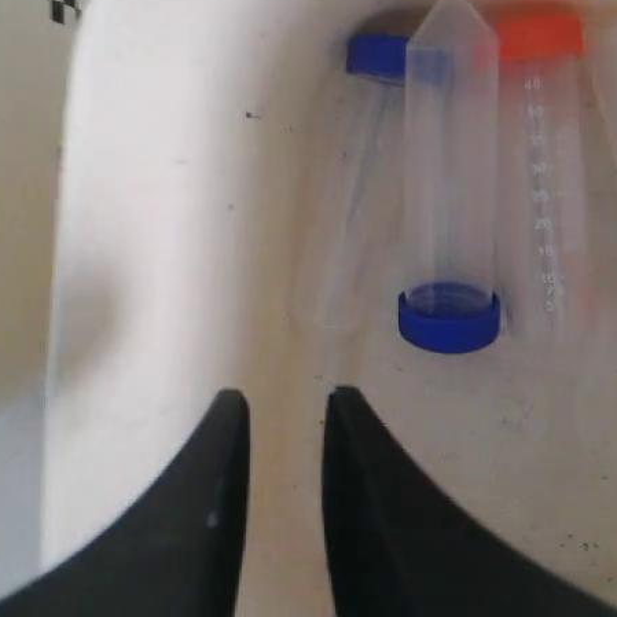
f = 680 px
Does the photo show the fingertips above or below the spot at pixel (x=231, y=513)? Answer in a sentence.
The fingertips appear above the spot at pixel (x=231, y=513) in the photo.
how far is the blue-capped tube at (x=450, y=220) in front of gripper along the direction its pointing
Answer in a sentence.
The approach-axis offset between the TCP and the blue-capped tube at (x=450, y=220) is 13.1 centimetres.
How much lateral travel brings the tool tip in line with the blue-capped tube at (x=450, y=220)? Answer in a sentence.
The lateral shift required before the jaws line up with the blue-capped tube at (x=450, y=220) is 6.0 centimetres to the right.
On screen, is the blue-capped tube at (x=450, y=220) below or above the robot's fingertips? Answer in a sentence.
The blue-capped tube at (x=450, y=220) appears above the robot's fingertips in the photo.
